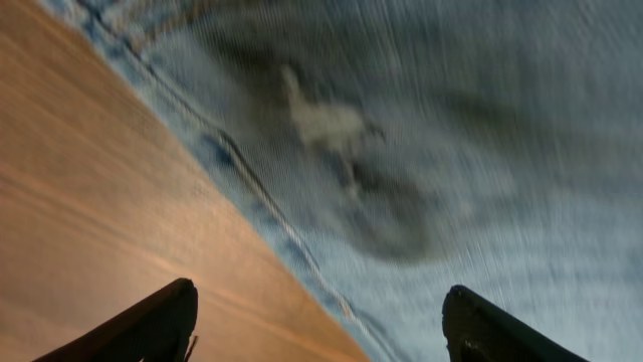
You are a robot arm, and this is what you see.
the jeans at pixel column 412, row 130 L/R of the gripper ... right
the jeans at pixel column 412, row 130 forward separation from the fingertips along the gripper's axis (cm) ... 3.0
up-down alignment to the jeans at pixel column 412, row 130, tool frame (cm) ... 4.1 up
